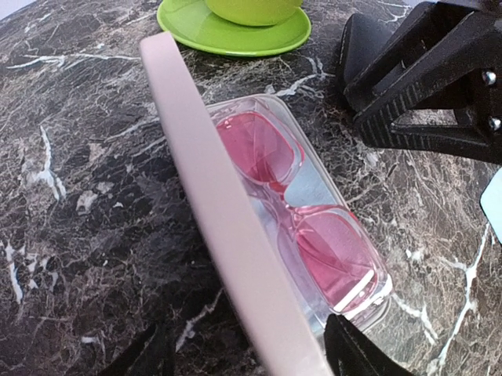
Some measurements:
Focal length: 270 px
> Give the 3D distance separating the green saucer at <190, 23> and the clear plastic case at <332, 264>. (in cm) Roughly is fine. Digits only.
24
